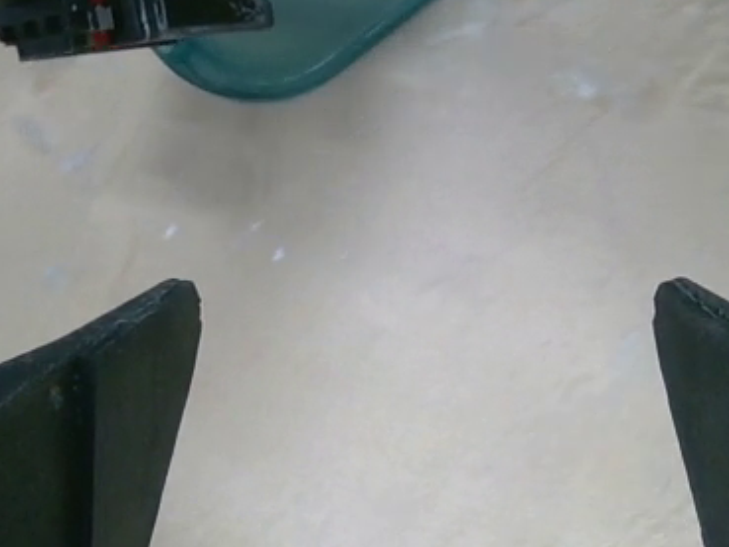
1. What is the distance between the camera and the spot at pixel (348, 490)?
0.399 m
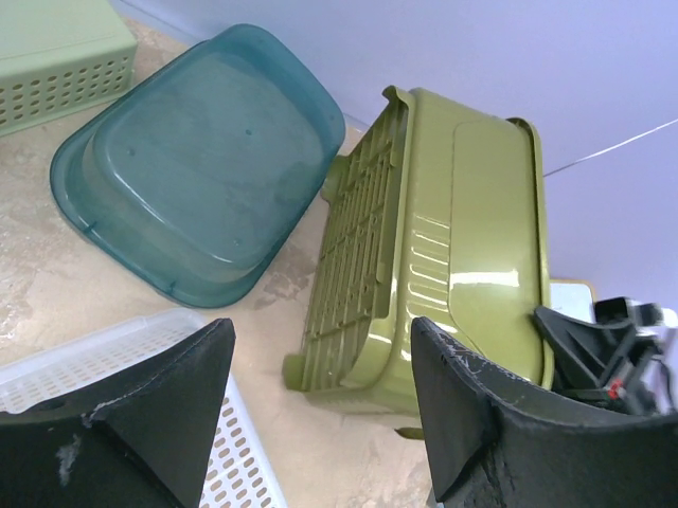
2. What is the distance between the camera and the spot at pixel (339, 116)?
0.647 m
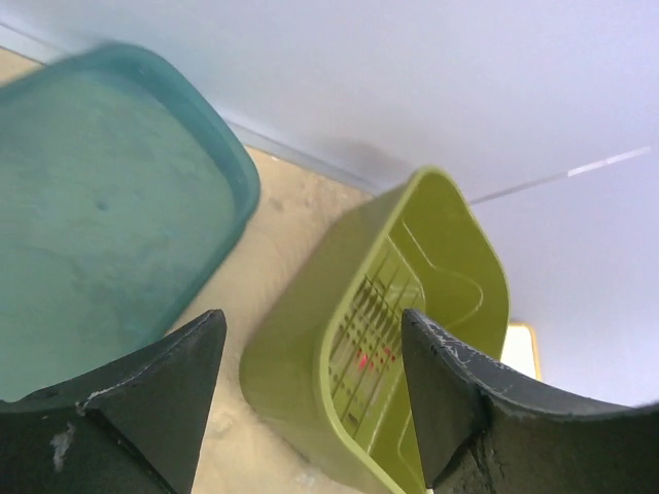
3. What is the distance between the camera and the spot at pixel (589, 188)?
0.689 m
